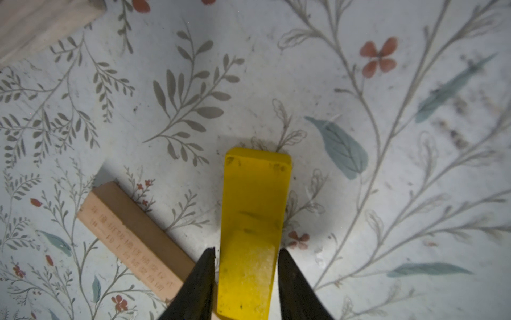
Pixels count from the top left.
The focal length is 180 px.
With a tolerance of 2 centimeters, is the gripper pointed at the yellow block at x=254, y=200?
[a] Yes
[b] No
b
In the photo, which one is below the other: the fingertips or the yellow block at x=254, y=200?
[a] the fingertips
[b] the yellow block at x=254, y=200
a
